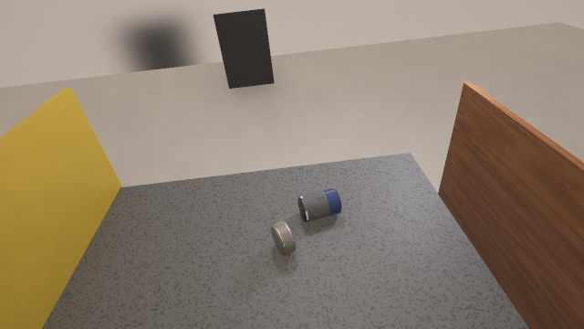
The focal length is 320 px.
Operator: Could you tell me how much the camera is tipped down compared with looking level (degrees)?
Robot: 36°
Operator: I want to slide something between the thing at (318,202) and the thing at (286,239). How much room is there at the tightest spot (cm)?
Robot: 6.7 cm
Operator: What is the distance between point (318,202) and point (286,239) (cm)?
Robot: 15.6 cm
